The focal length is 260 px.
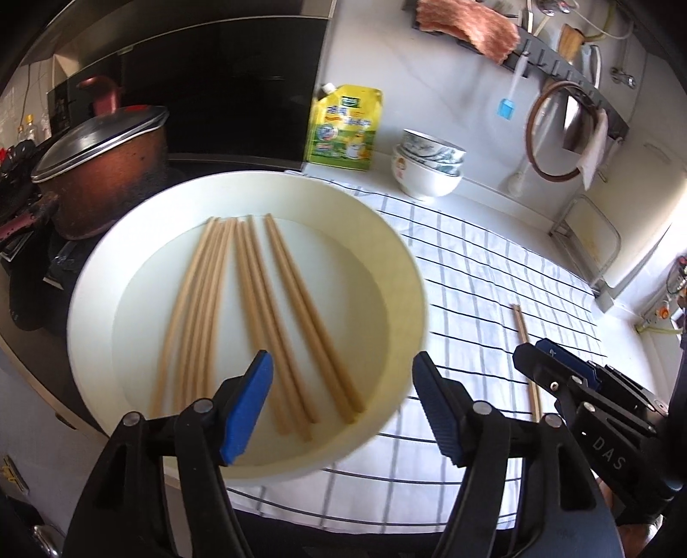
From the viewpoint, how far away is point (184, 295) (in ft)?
0.668

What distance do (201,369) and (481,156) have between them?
61.0cm

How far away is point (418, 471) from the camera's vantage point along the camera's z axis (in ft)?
0.555

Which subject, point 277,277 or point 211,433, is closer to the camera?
point 211,433

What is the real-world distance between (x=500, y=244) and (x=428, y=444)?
1.176 feet

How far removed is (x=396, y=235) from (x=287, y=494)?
229mm

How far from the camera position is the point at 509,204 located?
523mm

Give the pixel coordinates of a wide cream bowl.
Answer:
(86, 291)

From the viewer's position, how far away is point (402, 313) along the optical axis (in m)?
0.214

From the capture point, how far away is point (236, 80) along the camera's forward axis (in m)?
0.320

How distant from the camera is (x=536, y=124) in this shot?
369 millimetres

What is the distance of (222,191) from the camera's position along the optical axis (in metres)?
0.256

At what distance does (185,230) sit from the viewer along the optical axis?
25.5 centimetres

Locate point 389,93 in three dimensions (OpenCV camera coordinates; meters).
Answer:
(0.089, -0.371, 0.397)

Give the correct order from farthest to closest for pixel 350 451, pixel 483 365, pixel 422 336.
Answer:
1. pixel 483 365
2. pixel 422 336
3. pixel 350 451

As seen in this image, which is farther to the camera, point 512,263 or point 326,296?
point 512,263

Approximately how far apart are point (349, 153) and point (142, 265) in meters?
0.409

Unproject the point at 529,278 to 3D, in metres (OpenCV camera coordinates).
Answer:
(0.328, -0.016, 0.380)

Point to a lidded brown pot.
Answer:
(103, 171)
